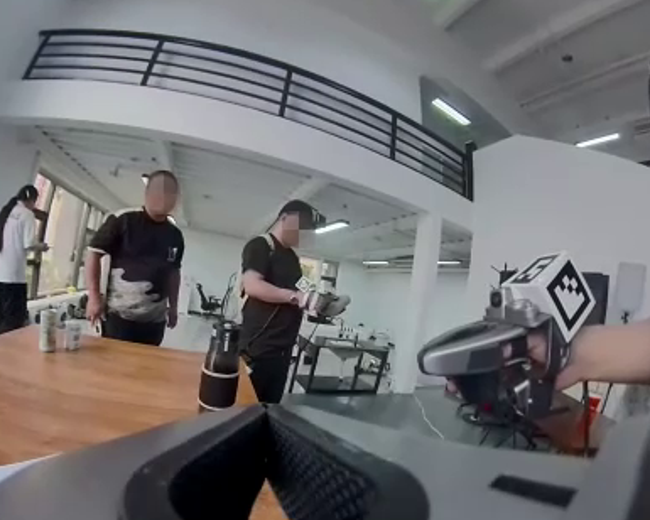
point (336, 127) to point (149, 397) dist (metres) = 3.17
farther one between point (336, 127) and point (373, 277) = point (373, 277)
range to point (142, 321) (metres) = 1.12
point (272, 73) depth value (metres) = 2.58
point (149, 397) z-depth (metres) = 0.51
